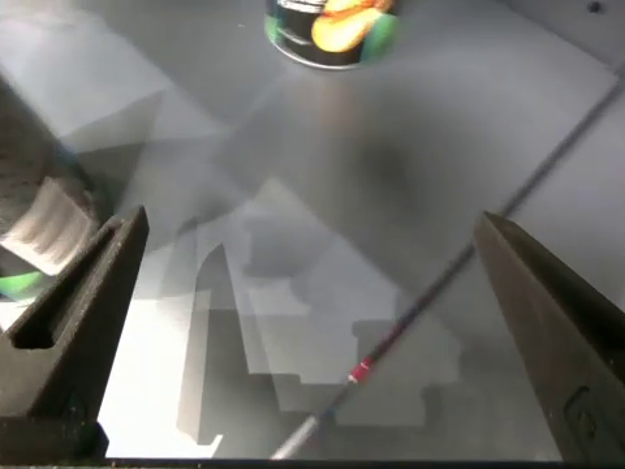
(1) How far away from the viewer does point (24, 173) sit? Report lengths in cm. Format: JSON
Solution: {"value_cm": 12.2}
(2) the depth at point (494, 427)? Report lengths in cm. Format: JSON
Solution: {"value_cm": 16.3}
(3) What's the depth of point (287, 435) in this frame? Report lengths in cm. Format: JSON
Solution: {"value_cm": 15.4}
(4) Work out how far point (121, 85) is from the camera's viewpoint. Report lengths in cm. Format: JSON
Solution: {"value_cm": 21.6}
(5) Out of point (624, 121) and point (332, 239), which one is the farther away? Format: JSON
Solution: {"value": "point (624, 121)"}
